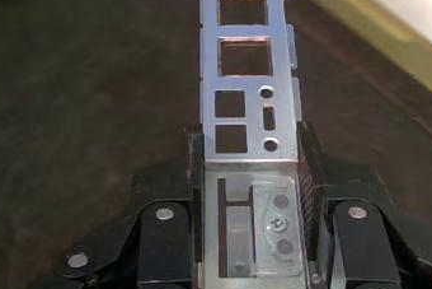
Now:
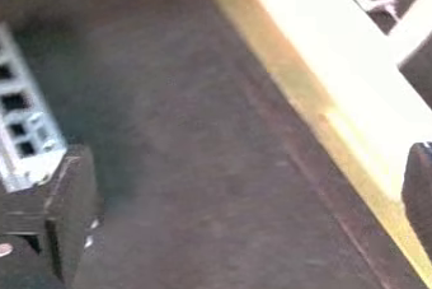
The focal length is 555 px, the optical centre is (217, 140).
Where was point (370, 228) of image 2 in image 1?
[392, 73]
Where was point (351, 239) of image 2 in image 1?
[376, 88]
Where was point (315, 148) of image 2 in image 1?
[319, 13]
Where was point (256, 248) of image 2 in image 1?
hidden
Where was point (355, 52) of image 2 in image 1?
out of view
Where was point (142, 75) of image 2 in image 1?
out of view
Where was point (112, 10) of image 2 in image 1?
out of view
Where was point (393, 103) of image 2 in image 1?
out of view
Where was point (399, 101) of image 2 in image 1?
out of view
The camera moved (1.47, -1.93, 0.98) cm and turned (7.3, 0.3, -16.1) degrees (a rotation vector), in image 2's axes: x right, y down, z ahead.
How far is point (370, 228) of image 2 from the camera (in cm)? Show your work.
In image 1: (392, 73)
Lens distortion: small
Corrected for the turn = (392, 73) rotated by (-7.3, -0.3, 16.1) degrees = (390, 194)
Shift in y = 194 - 228 = -34 px
Pixels from centre = 194 - 140 = 54 px
Depth = (focal length * move down - pixels from centre * move ahead) / shift = (555 * (-1.93) - 54 * 0.98) / (-34) = (-1071.15 - 52.92) / (-34) = -1124.07 / (-34) = 33.1 cm
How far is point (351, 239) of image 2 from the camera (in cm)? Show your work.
In image 1: (376, 88)
Lens distortion: small
Corrected for the turn = (376, 88) rotated by (-7.3, -0.3, 16.1) degrees = (371, 204)
Shift in y = 204 - 239 = -35 px
Pixels from centre = 204 - 140 = 64 px
Depth = (focal length * move down - pixels from centre * move ahead) / shift = (555 * (-1.93) - 64 * 0.98) / (-35) = (-1071.15 - 62.72) / (-35) = -1133.87 / (-35) = 32.4 cm
